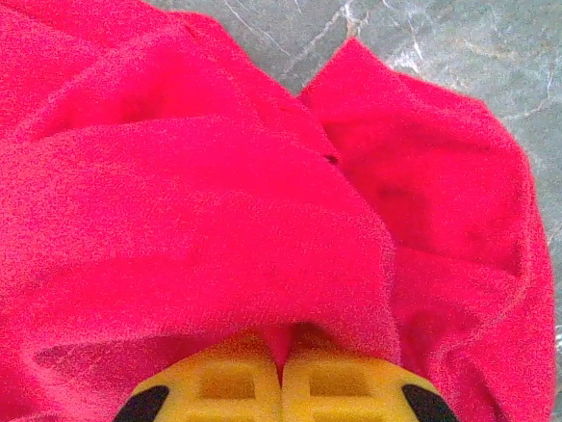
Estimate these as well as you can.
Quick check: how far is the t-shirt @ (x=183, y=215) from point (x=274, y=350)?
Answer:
Approximately 3.3 centimeters.
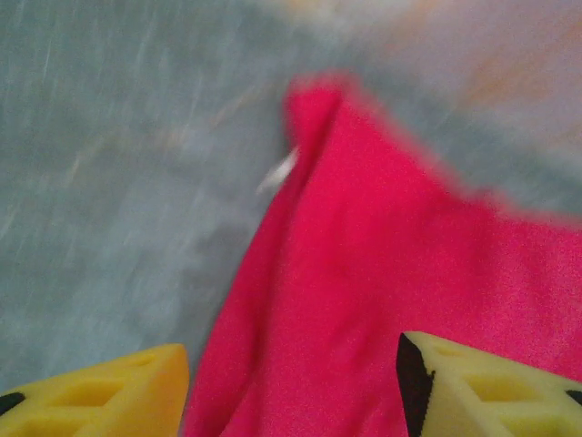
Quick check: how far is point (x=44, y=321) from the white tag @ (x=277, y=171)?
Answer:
Approximately 16.4 centimeters.
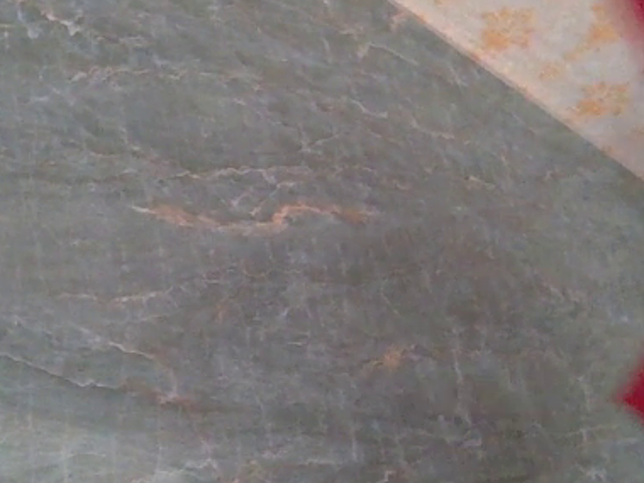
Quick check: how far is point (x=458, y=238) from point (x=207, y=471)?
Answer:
Approximately 28.8 centimeters.
